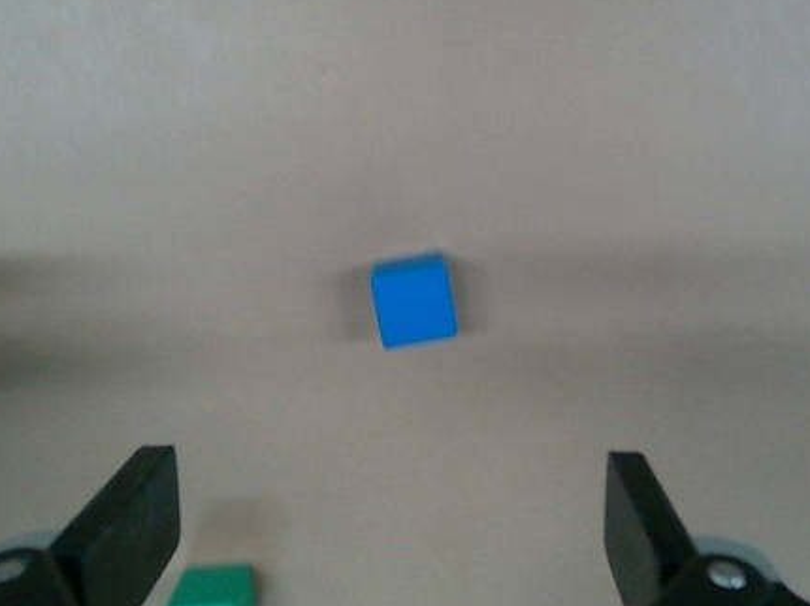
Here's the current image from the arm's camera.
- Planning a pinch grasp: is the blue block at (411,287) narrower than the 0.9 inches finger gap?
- no
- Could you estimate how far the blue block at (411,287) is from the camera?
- 18.6 inches
